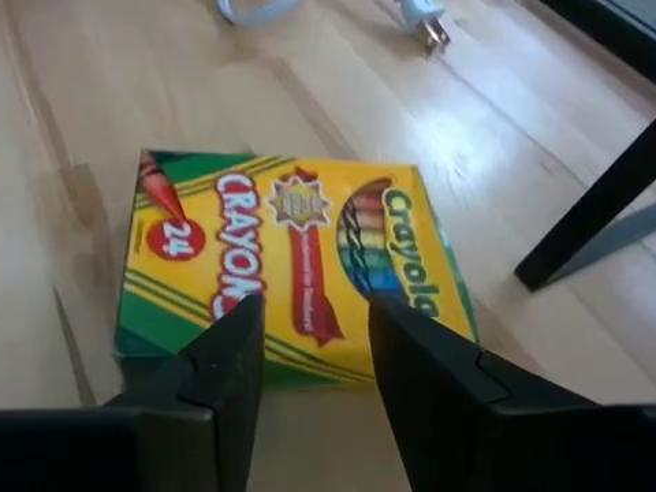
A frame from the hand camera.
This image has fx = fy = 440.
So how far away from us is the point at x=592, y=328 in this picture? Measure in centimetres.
17.4
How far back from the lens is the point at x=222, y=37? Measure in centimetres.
21.7
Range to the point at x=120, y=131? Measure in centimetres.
16.7
